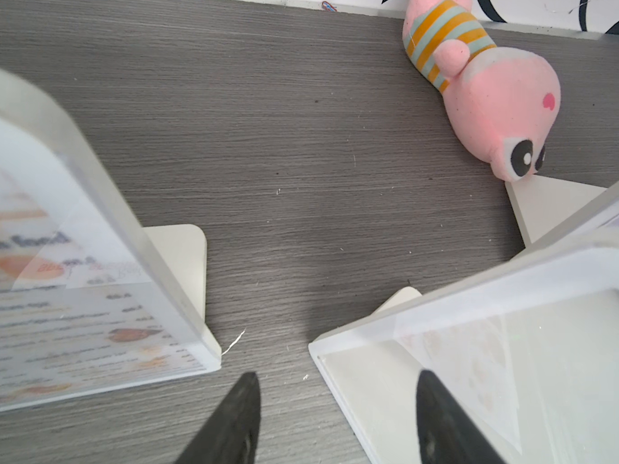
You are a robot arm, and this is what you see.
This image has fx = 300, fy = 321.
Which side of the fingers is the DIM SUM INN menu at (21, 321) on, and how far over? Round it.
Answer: Should be 4 in left.
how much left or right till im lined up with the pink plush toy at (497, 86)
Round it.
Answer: From here, 6 in right.
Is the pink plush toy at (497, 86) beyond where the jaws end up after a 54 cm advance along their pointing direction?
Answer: No.
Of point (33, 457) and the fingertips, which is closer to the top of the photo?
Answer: The fingertips are closer to the top edge than point (33, 457).
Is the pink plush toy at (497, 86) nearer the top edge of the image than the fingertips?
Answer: Yes.
